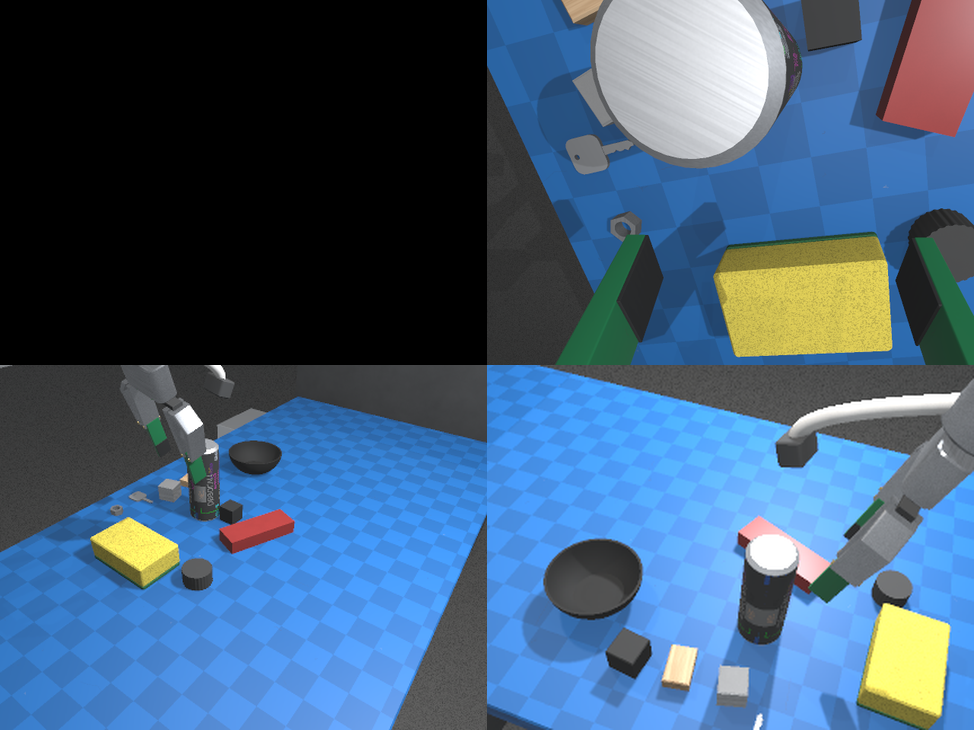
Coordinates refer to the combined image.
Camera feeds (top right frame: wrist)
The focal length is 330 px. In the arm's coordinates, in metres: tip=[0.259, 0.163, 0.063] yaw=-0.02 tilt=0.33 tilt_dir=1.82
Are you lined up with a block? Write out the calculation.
Block: at (831, 22)
Spot straight below the gripper: (797, 155)
Error right in the image ≈ 0.016 m
Error up in the image ≈ 0.080 m
Image right, in the arm's axes = (cos(yaw), sin(yaw)) = (cos(-0.02), sin(-0.02)) = (1.000, -0.020)
Image up, in the arm's axes = (-sin(yaw), cos(yaw)) = (0.020, 1.000)
Move = error right × image right + error up × image up = 0.016 × (1.000, -0.020) + 0.080 × (0.020, 1.000) = (0.018, 0.080) m
Goal = tip + move = (0.259, 0.163) + (0.018, 0.080) = (0.277, 0.243) m
Distance to move = √(0.018² + 0.080²) = 0.082 m
Lined up (within 0.02 m)? 0.082 ≥ 0.02, so no
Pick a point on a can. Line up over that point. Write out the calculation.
Can: at (693, 75)
Spot straight below the gripper: (797, 155)
Error right in the image ≈ -0.022 m
Error up in the image ≈ 0.058 m
Image right, in the arm's axes = (cos(yaw), sin(yaw)) = (cos(-0.02), sin(-0.02)) = (1.000, -0.020)
Image up, in the arm's axes = (-sin(yaw), cos(yaw)) = (0.020, 1.000)
Move = error right × image right + error up × image up = -0.022 × (1.000, -0.020) + 0.058 × (0.020, 1.000) = (-0.021, 0.058) m
Goal = tip + move = (0.259, 0.163) + (-0.021, 0.058) = (0.238, 0.221) m
Distance to move = √((-0.021)² + 0.058²) = 0.062 m
Lined up before moving (within 0.02 m)? 0.062 ≥ 0.02, so no
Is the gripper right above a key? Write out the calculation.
Key: at (592, 152)
Spot straight below the gripper: (797, 155)
Error right in the image ≈ -0.148 m
Error up in the image ≈ -0.003 m
Image right, in the arm's axes = (cos(yaw), sin(yaw)) = (cos(-0.02), sin(-0.02)) = (1.000, -0.020)
Image up, in the arm's axes = (-sin(yaw), cos(yaw)) = (0.020, 1.000)
Move = error right × image right + error up × image up = -0.148 × (1.000, -0.020) + (-0.003) × (0.020, 1.000) = (-0.148, 0.000) m
Goal = tip + move = (0.259, 0.163) + (-0.148, 0.000) = (0.111, 0.163) m
Distance to move = √((-0.148)² + 0.000²) = 0.148 m
Lined up (within 0.02 m)? 0.148 ≥ 0.02, so no
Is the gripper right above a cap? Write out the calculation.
Cap: at (953, 241)
Spot straight below the gripper: (797, 155)
Error right in the image ≈ 0.103 m
Error up in the image ≈ -0.046 m
Image right, in the arm's axes = (cos(yaw), sin(yaw)) = (cos(-0.02), sin(-0.02)) = (1.000, -0.020)
Image up, in the arm's axes = (-sin(yaw), cos(yaw)) = (0.020, 1.000)
Move = error right × image right + error up × image up = 0.103 × (1.000, -0.020) + (-0.046) × (0.020, 1.000) = (0.102, -0.048) m
Goal = tip + move = (0.259, 0.163) + (0.102, -0.048) = (0.361, 0.115) m
Distance to move = √(0.102² + (-0.048)²) = 0.113 m
Lined up (within 0.02 m)? 0.113 ≥ 0.02, so no
